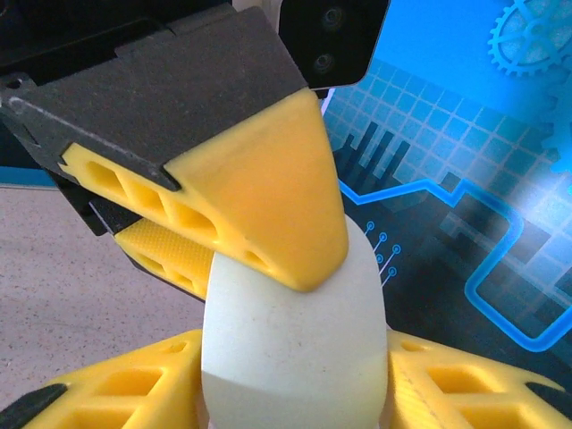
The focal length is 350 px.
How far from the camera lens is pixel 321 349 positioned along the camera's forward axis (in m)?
0.074

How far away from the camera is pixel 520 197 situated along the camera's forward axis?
1.637ft

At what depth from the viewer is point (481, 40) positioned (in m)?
0.542

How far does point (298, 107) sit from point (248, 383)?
5.6 centimetres

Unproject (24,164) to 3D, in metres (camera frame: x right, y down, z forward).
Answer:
(-0.483, -0.100, 0.637)

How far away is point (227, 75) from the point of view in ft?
0.206

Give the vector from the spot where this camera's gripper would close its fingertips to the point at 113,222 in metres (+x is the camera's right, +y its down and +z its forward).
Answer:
(-0.058, -0.033, 0.021)

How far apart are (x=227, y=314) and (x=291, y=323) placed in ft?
0.046

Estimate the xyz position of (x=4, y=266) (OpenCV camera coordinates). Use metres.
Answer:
(-0.359, 0.062, 0.440)

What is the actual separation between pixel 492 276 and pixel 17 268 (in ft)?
2.173

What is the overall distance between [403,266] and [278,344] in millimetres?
608

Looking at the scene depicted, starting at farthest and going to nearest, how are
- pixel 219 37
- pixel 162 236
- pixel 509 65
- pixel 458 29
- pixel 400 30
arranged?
pixel 400 30
pixel 458 29
pixel 509 65
pixel 162 236
pixel 219 37

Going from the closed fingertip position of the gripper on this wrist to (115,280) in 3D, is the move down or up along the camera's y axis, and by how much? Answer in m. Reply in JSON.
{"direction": "down", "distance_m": 0.053}

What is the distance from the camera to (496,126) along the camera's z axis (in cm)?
52.5

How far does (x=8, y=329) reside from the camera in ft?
1.237

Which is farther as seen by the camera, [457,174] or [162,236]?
[457,174]

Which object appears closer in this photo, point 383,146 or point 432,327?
point 432,327

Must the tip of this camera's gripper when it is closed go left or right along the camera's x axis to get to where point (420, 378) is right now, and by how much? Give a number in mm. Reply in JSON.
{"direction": "right", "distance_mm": 23}

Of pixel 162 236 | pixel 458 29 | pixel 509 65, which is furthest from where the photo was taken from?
pixel 458 29

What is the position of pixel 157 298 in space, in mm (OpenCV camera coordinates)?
(-183, 115, 494)

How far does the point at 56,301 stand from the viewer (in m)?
0.428

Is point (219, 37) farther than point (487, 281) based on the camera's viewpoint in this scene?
No

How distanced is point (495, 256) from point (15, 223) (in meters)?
0.713

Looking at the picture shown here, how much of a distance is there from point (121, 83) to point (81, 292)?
475mm

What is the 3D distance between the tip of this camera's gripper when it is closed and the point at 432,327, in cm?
57.8

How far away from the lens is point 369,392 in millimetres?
74

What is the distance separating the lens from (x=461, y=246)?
56.1cm
